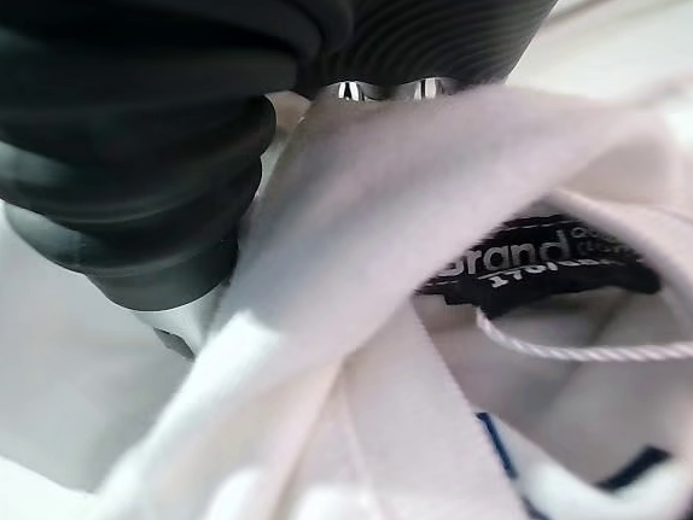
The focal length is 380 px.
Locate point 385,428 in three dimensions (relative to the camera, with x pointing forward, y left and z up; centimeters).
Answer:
(7.0, -0.7, -3.1)

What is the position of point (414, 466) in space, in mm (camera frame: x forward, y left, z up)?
(68, -12, -37)

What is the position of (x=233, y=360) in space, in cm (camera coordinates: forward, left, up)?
(6.8, 2.0, -1.8)

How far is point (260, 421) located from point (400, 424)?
0.084 ft

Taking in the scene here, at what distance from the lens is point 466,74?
8.8cm

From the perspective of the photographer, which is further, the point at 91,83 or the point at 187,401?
the point at 187,401

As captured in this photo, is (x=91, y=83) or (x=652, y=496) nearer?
(x=91, y=83)

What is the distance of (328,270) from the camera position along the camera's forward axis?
0.223 ft

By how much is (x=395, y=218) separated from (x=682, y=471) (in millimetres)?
80

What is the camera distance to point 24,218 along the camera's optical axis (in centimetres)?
6.2

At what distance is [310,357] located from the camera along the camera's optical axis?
68 millimetres

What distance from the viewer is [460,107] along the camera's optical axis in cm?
7.9

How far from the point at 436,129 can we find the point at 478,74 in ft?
0.086

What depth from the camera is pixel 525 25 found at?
0.262 feet

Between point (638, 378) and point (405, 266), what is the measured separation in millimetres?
66

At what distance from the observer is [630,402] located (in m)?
0.088

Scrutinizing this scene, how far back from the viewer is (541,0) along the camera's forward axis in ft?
0.240

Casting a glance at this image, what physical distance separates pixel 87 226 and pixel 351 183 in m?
0.045

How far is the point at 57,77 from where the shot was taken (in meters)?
0.040
